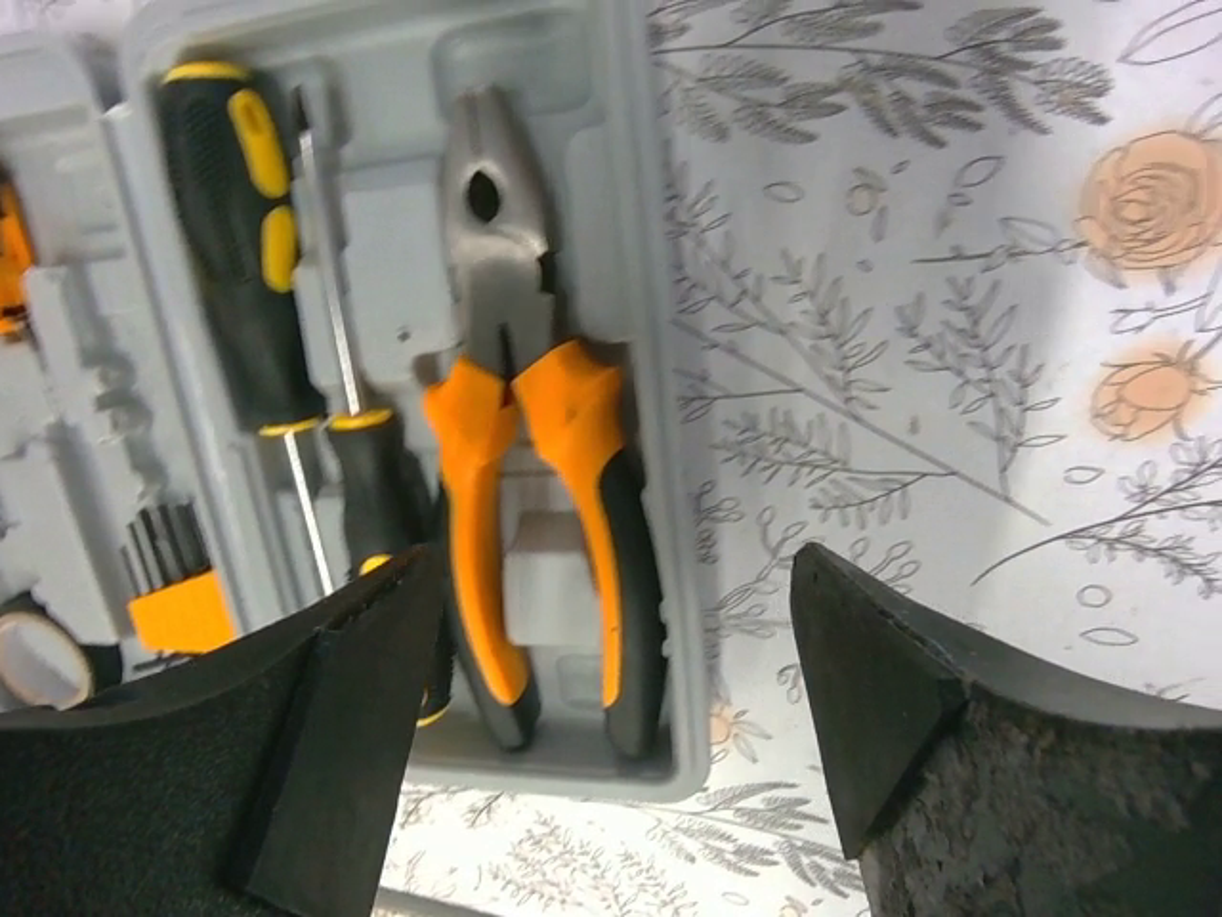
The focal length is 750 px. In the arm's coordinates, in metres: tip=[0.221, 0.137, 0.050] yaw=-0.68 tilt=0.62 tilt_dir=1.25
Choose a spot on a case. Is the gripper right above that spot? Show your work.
Case: at (117, 421)
Spot straight below the gripper: (636, 526)
Gap right in the picture ≈ -0.151 m
Gap up in the picture ≈ 0.013 m
Picture right, in the arm's axes = (cos(yaw), sin(yaw)) = (cos(-0.68), sin(-0.68)) = (0.778, -0.629)
Picture up, in the arm's axes = (-sin(yaw), cos(yaw)) = (0.629, 0.778)
Move = gap right · picture right + gap up · picture up = -0.151 · (0.778, -0.629) + 0.013 · (0.629, 0.778) = (-0.109, 0.105) m
New position = tip + move = (0.221, 0.137) + (-0.109, 0.105) = (0.112, 0.242) m
Distance to move = √((-0.109)² + 0.105²) = 0.151 m
Lined up (within 0.02 m)? 0.151 ≥ 0.02, so no
